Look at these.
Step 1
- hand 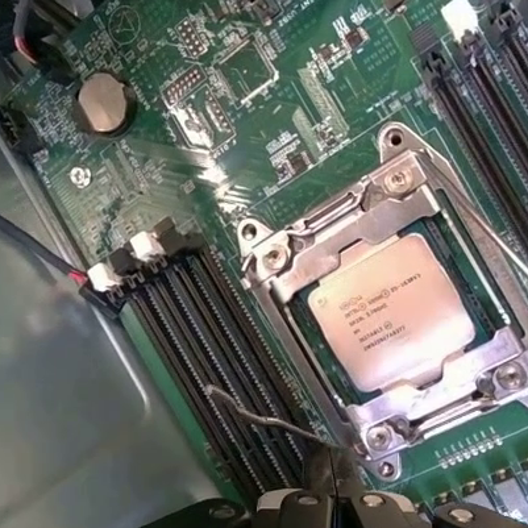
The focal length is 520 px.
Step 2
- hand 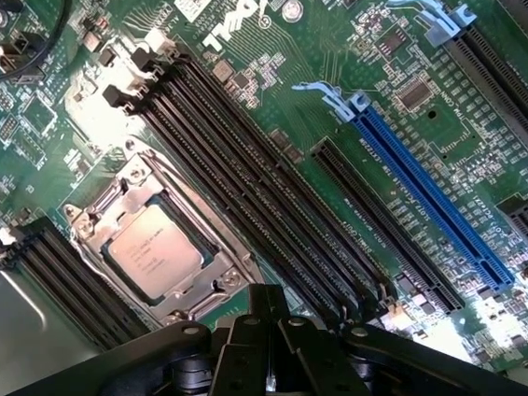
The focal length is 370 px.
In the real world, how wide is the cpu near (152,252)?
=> approx. 4 centimetres
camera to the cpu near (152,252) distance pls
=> approx. 18 centimetres
